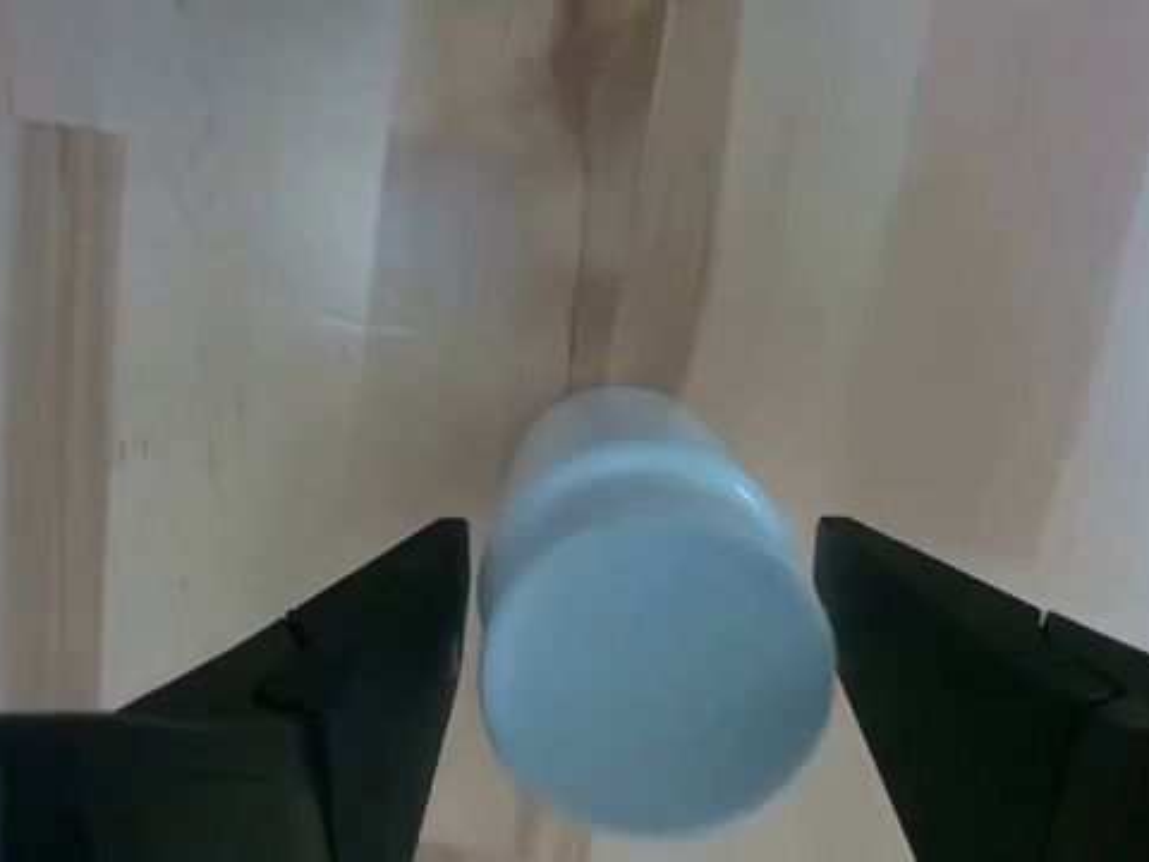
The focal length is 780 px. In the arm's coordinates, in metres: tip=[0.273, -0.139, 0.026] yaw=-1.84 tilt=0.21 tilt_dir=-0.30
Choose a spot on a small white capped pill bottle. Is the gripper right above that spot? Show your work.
Small white capped pill bottle: at (652, 611)
Spot straight below the gripper: (662, 559)
Gap right in the image ≈ -0.004 m
Gap up in the image ≈ 0.005 m, after correcting for the viewing angle (in raw pixels, the point is below the landing spot)
Image right, in the arm's axes = (cos(yaw), sin(yaw)) = (cos(-1.84), sin(-1.84)) = (-0.266, -0.964)
Image up, in the arm's axes = (-sin(yaw), cos(yaw)) = (0.964, -0.266)
Move = gap right × image right + gap up × image up = -0.004 × (-0.266, -0.964) + 0.005 × (0.964, -0.266) = (0.006, 0.003) m
New position = tip + move = (0.273, -0.139) + (0.006, 0.003) = (0.279, -0.136) m
Length of the move = √(0.006² + 0.003²) = 0.007 m
Lined up (within 0.02 m)? 0.007 < 0.02, so yes
